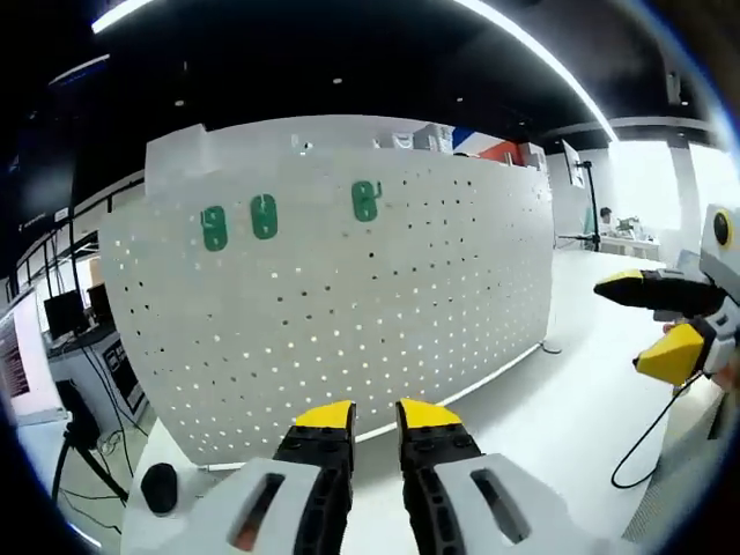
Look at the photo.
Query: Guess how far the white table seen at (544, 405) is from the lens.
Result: The distance between the lens and the white table seen at (544, 405) is 28.1 cm.
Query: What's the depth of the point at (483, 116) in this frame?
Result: Seen from the camera, the point at (483, 116) lies at a depth of 278.2 cm.
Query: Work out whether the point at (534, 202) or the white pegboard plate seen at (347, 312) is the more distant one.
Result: Between the point at (534, 202) and the white pegboard plate seen at (347, 312), the object deeper in the scene is the point at (534, 202).
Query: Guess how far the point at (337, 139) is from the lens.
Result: Seen from the camera, the point at (337, 139) lies at a depth of 254.3 cm.
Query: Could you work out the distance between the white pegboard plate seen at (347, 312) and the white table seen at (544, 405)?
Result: Taking depth into account, the white pegboard plate seen at (347, 312) and the white table seen at (544, 405) are 33.7 cm apart.
